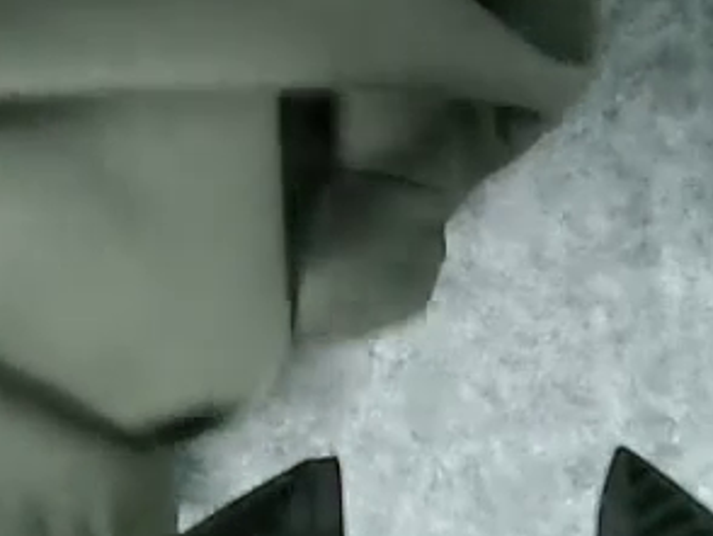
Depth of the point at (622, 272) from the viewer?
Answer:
18.1 cm
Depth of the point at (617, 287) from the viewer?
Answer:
18.2 cm
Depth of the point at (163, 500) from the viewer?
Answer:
14.6 cm
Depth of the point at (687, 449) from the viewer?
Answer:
18.7 cm
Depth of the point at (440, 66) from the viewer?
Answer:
13.5 cm
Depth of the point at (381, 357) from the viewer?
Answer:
19.1 cm
